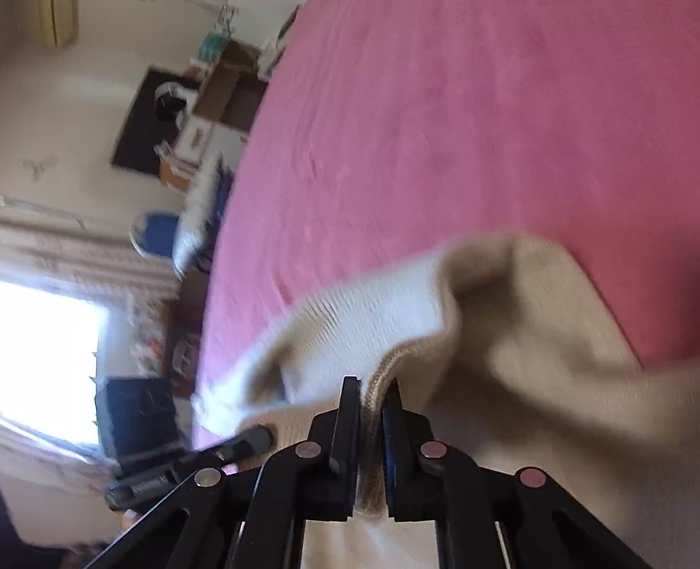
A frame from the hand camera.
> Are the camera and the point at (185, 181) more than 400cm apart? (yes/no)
no
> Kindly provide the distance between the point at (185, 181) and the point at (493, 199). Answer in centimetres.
about 197.9cm
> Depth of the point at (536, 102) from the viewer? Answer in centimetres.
about 16.0cm
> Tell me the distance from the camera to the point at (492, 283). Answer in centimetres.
about 13.2cm
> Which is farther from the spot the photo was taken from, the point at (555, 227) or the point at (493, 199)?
the point at (493, 199)
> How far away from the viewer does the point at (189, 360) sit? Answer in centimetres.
about 157.9cm
